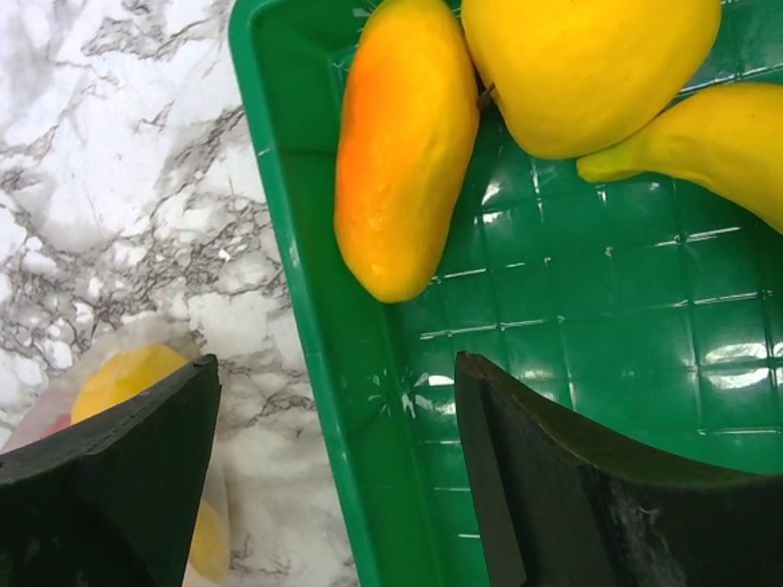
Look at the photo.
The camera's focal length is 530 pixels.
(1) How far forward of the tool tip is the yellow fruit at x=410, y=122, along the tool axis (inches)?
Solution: I'd say 3.5 inches.
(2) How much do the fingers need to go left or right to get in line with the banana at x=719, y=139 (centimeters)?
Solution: Estimate: 11.2 centimeters right.
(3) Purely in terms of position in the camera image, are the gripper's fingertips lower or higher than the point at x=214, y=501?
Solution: In the camera image, the gripper's fingertips appear higher than the point at x=214, y=501.
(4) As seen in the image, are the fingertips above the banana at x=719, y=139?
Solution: No.
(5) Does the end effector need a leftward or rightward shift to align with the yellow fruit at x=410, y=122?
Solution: I'm going with right.
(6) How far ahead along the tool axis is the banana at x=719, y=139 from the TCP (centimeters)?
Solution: 5.2 centimeters ahead.
